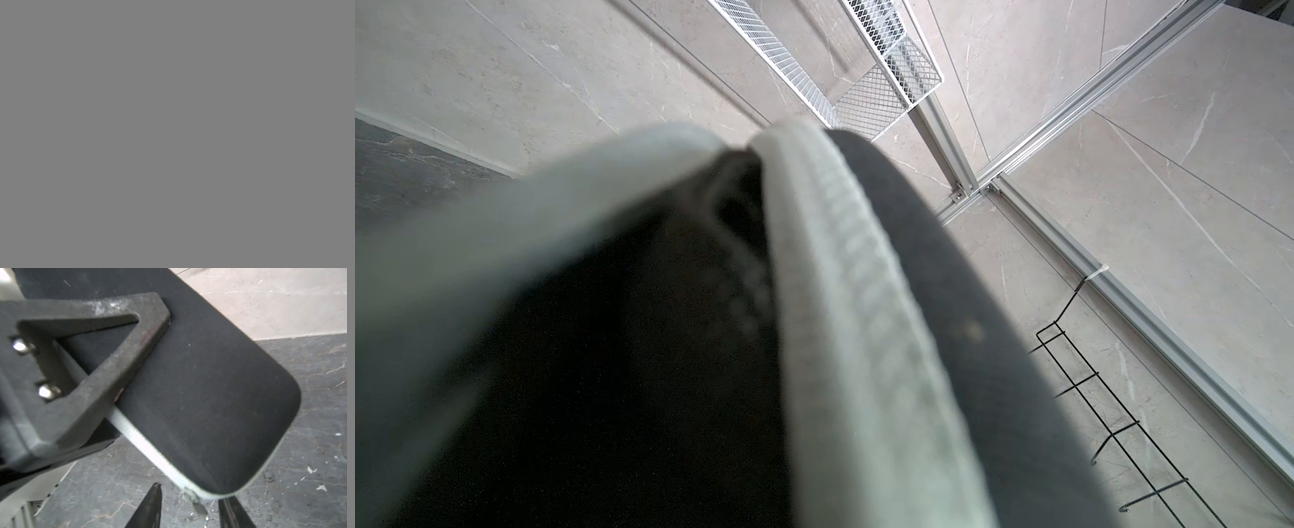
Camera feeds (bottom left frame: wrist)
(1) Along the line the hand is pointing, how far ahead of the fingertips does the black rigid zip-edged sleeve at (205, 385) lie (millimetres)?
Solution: 14 millimetres
